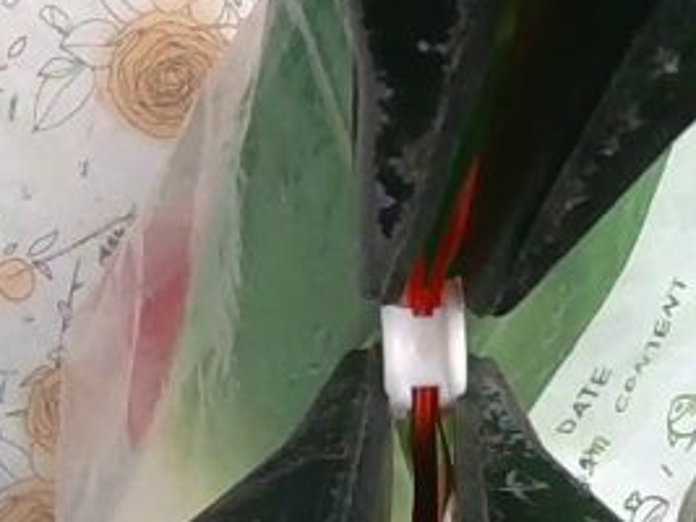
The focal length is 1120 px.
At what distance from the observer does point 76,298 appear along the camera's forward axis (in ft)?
1.123

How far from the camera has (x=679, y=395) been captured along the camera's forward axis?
18.1 centimetres

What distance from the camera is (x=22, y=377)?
0.339 metres

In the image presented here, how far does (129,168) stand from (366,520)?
27.0cm

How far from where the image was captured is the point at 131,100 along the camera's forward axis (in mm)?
350

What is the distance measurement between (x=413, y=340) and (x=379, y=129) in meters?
0.036

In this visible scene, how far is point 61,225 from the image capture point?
0.345m

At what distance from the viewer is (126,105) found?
0.350m

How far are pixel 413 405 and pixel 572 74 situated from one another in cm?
4.6

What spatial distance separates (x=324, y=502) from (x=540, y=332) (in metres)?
0.082

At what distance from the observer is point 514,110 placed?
0.105 meters

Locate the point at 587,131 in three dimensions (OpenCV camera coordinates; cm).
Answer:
(2.0, -1.1, 9.3)

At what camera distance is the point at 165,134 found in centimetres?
35.0

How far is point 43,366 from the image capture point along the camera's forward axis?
0.340 metres

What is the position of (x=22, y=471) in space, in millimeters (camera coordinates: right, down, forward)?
(-95, 61, 336)

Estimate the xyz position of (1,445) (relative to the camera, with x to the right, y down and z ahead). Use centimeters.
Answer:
(-10.1, 5.4, 33.6)
